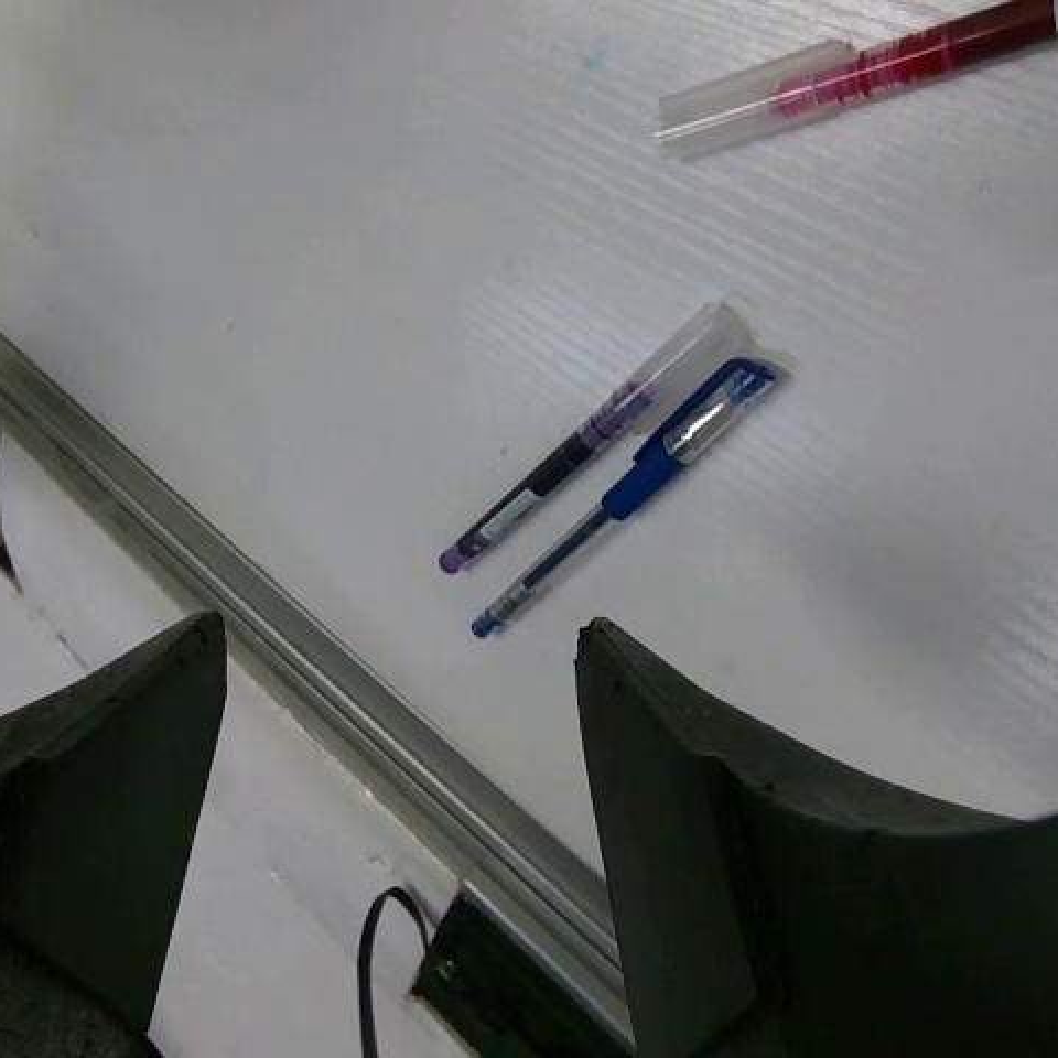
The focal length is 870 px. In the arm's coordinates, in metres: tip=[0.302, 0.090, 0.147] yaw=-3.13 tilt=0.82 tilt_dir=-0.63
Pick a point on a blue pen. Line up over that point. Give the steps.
Blue pen: pixel (717, 406)
Going straight down, the gripper lands at: (721, 445)
Offset right in the picture ~ -0.001 m
Offset up in the picture ~ 0.011 m
Picture right, in the arm's axes = (cos(yaw), sin(yaw)) = (cos(-3.13), sin(-3.13)) = (-1.000, -0.012)
Picture up, in the arm's axes = (-sin(yaw), cos(yaw)) = (0.012, -1.000)
Move = offset right * picture right + offset up * picture up = -0.001 * (-1.000, -0.012) + 0.011 * (0.012, -1.000) = (0.001, -0.011) m
New position = tip + move = (0.302, 0.090) + (0.001, -0.011) = (0.303, 0.079) m
Length of the move = sqrt(0.001**2 + (-0.011)**2) = 0.011 m
Lined up to begin with (within 0.02 m)? 0.011 < 0.02, so yes
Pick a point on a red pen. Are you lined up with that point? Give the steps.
Red pen: pixel (796, 89)
Going straight down, the gripper lands at: (721, 445)
Offset right in the picture ~ 0.009 m
Offset up in the picture ~ 0.089 m
Picture right, in the arm's axes = (cos(yaw), sin(yaw)) = (cos(-3.13), sin(-3.13)) = (-1.000, -0.012)
Picture up, in the arm's axes = (-sin(yaw), cos(yaw)) = (0.012, -1.000)
Move = offset right * picture right + offset up * picture up = 0.009 * (-1.000, -0.012) + 0.089 * (0.012, -1.000) = (-0.008, -0.089) m
New position = tip + move = (0.302, 0.090) + (-0.008, -0.089) = (0.294, 0.001) m
Length of the move = sqrt((-0.008)**2 + (-0.089)**2) = 0.089 m
Lined up (within 0.02 m)? 0.089 >= 0.02, so no
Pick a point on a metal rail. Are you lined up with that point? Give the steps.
Metal rail: pixel (532, 882)
Going straight down, the gripper lands at: (721, 445)
Offset right in the picture ~ -0.058 m
Offset up in the picture ~ -0.213 m
Picture right, in the arm's axes = (cos(yaw), sin(yaw)) = (cos(-3.13), sin(-3.13)) = (-1.000, -0.012)
Picture up, in the arm's axes = (-sin(yaw), cos(yaw)) = (0.012, -1.000)
Move = offset right * picture right + offset up * picture up = -0.058 * (-1.000, -0.012) + (-0.213) * (0.012, -1.000) = (0.055, 0.214) m
New position = tip + move = (0.302, 0.090) + (0.055, 0.214) = (0.357, 0.304) m
Length of the move = sqrt(0.055**2 + 0.214**2) = 0.221 m
Lined up (within 0.02 m)? 0.221 >= 0.02, so no
